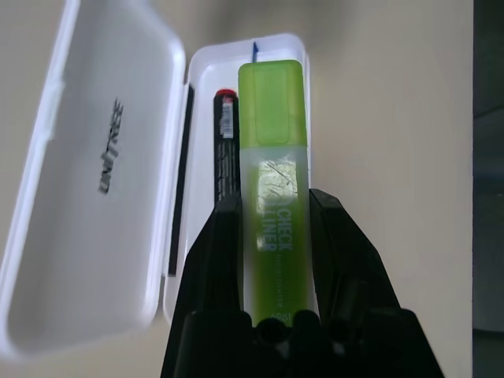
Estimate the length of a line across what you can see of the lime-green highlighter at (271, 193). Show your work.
Physical size ≈ 2.4 cm
Opposite edges: (242, 194), (308, 192)
Size in the image = √((308 − 242)² + (194 − 192)²) = 66 px
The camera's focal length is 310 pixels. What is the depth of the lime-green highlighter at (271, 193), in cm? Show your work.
Depth = focal length × physical size / size in the image = 310 × 2.4 / 66 = 11.3 cm
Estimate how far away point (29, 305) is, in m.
0.12
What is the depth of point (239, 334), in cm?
6.1
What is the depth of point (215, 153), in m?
0.20
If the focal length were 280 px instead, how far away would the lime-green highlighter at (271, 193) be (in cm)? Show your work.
Depth = focal length × physical size / size in the image = 280 × 2.4 / 66 = 10.2 cm
